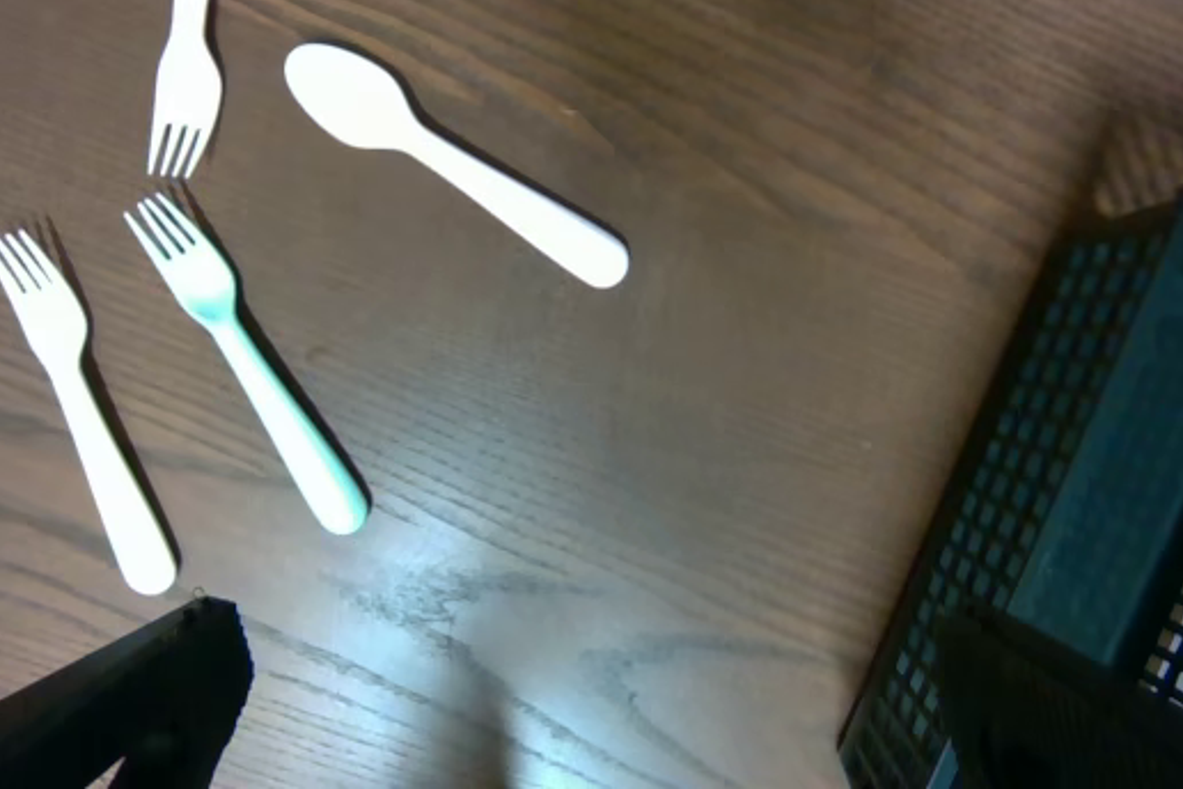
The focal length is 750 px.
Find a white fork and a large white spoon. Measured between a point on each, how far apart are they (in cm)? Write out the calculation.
White fork: pixel (40, 294), depth: about 31.3 cm
Large white spoon: pixel (345, 88), depth: about 30.6 cm
Gap across the image: about 15.7 cm
Depth gap = 31.3 - 30.6 = 0.7 cm
Straight-line distance = sqrt(gap across the image^2 + depth gap^2) = sqrt(15.7^2 + 0.7^2) = 15.7 cm
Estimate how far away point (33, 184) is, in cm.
31.1
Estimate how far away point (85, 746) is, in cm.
6.8
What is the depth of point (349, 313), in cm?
31.9
